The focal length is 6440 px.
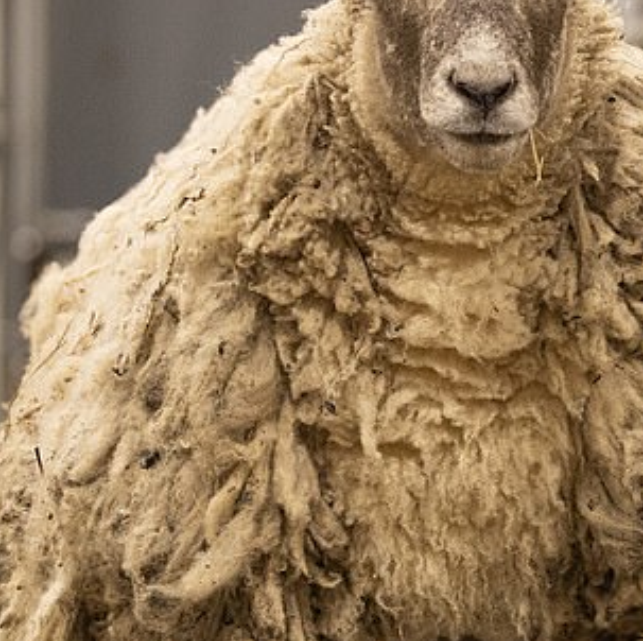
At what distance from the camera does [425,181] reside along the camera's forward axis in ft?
32.1

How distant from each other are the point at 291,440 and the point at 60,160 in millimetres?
18733

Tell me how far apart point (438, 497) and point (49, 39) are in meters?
18.7

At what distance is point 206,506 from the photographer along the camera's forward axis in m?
9.60

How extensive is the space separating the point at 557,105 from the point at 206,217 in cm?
57

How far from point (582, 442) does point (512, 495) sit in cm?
16

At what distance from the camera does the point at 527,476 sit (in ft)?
31.9

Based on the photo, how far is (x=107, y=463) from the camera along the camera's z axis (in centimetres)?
979

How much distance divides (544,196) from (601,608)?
0.64m

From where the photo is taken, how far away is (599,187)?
32.7ft

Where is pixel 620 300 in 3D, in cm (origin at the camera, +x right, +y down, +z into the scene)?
(46, -3, 982)

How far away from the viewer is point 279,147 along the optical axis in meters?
9.97

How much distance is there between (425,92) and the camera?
31.1 ft

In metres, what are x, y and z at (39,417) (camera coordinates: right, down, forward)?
(-0.46, 0.16, 10.49)

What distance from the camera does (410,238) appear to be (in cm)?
984

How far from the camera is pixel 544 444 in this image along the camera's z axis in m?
9.75

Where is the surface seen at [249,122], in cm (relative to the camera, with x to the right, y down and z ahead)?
(-11, -31, 1013)

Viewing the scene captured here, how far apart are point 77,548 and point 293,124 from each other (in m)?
0.76
